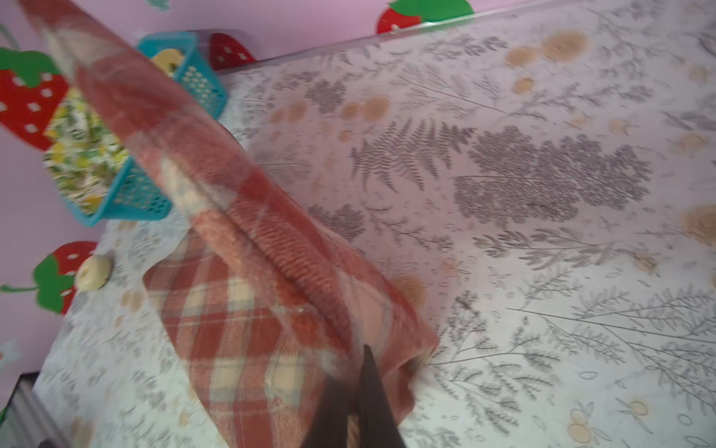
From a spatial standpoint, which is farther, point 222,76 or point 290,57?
point 222,76

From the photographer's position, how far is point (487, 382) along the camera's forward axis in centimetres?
21.6

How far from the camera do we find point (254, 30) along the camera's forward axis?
48.6cm

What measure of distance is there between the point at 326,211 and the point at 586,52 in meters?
0.326

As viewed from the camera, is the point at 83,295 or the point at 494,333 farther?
the point at 83,295

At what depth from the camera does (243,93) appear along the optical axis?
1.671ft

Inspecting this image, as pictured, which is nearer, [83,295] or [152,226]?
[152,226]

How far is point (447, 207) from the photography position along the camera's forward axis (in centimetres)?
27.3

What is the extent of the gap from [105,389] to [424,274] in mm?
564

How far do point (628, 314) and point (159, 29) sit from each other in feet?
2.824

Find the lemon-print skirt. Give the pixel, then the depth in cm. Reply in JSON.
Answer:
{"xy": [83, 155], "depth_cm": 51.5}

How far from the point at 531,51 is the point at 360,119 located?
0.691ft

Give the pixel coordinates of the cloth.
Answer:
[239, 329]

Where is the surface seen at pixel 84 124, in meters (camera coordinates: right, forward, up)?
(-0.534, 0.496, 0.174)

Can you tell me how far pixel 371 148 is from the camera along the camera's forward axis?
0.336m

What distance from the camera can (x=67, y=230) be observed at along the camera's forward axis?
58.6cm

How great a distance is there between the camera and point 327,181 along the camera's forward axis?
35.3cm

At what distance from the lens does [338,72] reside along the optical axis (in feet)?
1.339

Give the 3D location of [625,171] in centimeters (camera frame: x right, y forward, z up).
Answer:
(23.6, 21.8, 3.8)
